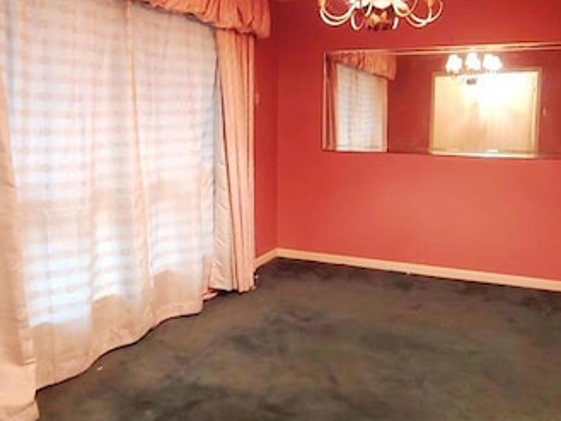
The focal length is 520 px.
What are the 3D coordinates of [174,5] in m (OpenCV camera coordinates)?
(-0.66, -1.28, 3.11)

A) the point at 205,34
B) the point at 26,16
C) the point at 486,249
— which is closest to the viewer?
the point at 26,16

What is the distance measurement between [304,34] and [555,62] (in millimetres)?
2113

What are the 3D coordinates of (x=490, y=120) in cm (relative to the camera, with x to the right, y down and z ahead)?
(172, -75, 420)

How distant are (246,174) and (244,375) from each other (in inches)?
65.8

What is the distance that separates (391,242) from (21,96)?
10.7ft

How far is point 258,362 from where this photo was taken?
307cm

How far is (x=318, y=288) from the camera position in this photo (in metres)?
4.26

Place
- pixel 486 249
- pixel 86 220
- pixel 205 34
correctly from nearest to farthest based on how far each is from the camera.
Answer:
pixel 86 220 → pixel 205 34 → pixel 486 249

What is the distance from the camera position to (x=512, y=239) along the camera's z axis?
429cm

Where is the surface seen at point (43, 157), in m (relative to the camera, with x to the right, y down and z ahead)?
(-1.20, -0.28, 2.63)

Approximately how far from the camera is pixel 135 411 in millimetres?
2577

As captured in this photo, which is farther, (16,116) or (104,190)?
(104,190)

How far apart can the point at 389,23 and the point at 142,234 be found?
1.93 meters

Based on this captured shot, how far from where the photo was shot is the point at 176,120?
3539mm

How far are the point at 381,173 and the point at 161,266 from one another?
2115mm

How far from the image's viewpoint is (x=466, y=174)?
4.34 m

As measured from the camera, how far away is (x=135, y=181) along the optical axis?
3159mm

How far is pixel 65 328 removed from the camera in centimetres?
285

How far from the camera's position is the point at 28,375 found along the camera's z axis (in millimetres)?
2497

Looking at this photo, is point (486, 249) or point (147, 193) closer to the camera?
point (147, 193)

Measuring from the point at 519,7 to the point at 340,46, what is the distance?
4.91 feet

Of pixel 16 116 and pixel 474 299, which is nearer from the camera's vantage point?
pixel 16 116
